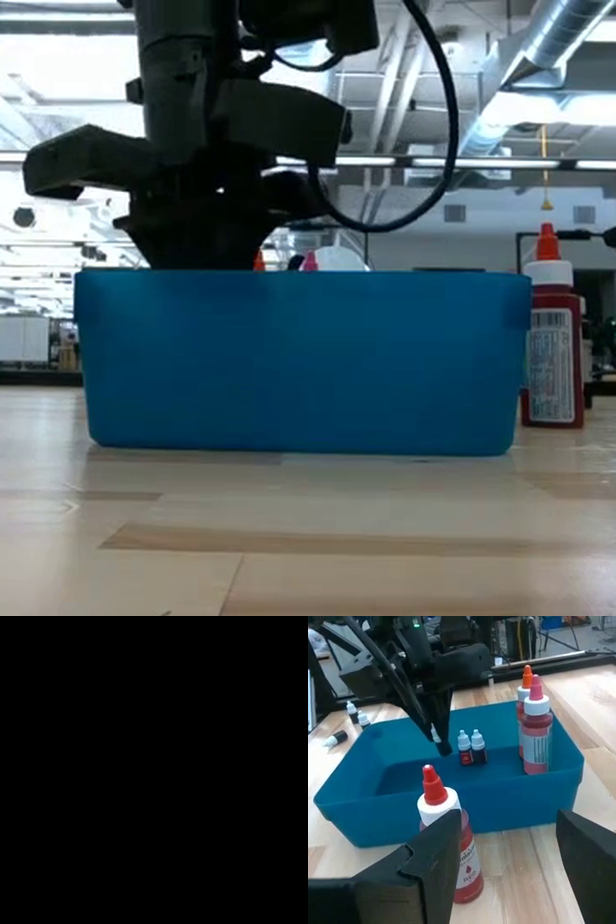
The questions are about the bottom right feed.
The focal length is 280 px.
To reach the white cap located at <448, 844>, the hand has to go left.
